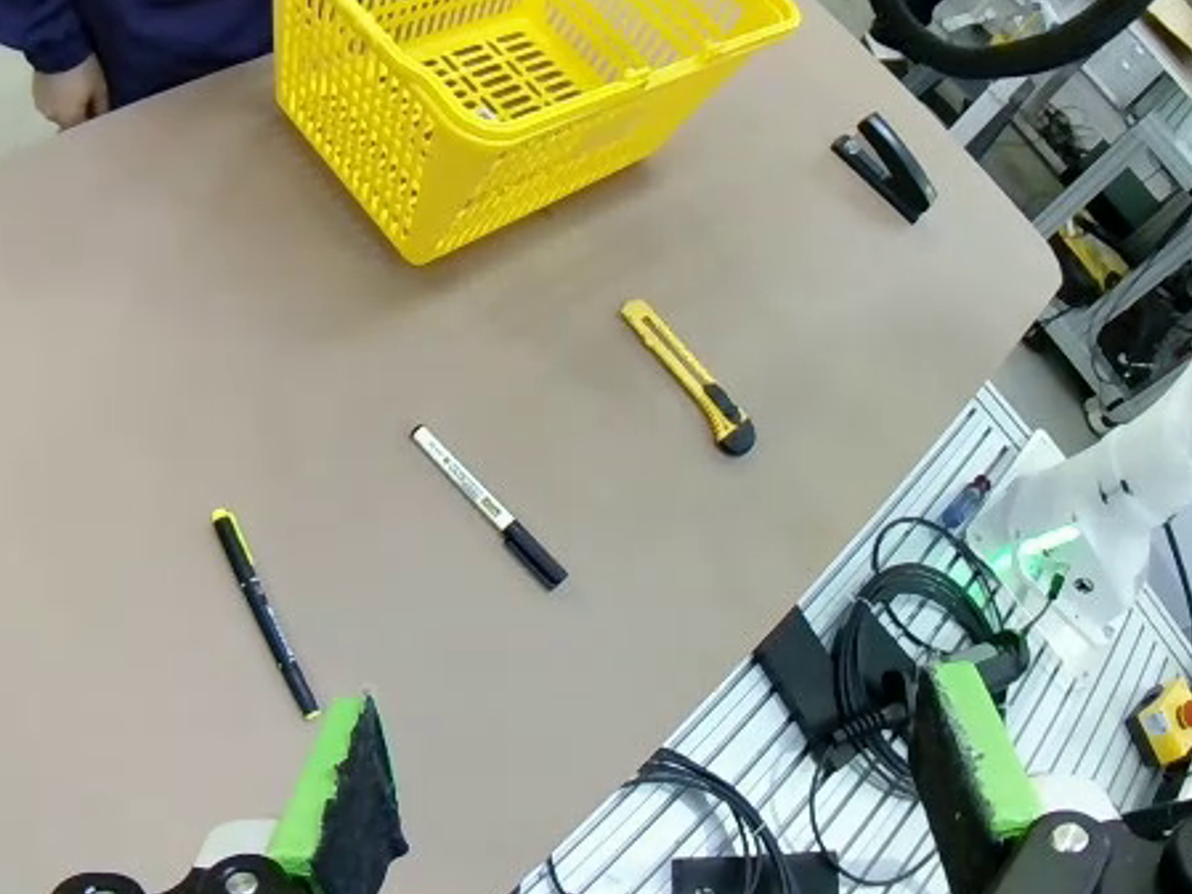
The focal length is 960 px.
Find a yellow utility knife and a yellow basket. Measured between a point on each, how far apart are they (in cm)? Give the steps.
Yellow utility knife: pixel (731, 428), depth ~ 71.3 cm
Yellow basket: pixel (476, 62), depth ~ 80.6 cm
Gap in the image plane ~ 37.9 cm
Depth gap = 80.6 - 71.3 = 9.3 cm
Straight-line distance = sqrt(gap in the image plane**2 + depth gap**2) = sqrt(37.9**2 + 9.3**2) = 39.0 cm
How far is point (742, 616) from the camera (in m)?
0.654
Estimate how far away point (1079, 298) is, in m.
2.422
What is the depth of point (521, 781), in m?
0.540
